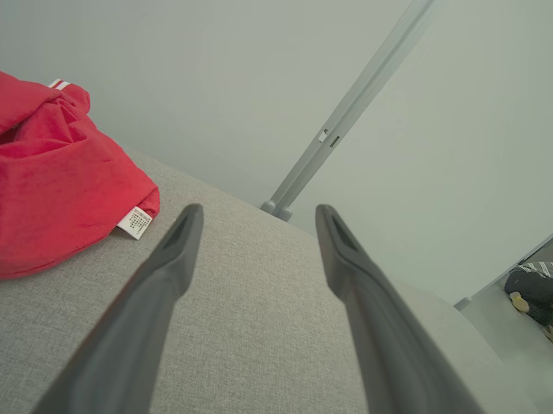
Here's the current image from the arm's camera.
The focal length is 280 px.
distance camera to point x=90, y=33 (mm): 501
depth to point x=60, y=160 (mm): 187
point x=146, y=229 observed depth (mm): 277
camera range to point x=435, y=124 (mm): 698
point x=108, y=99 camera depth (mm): 583
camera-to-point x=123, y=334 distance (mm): 61
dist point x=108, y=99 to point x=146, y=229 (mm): 469
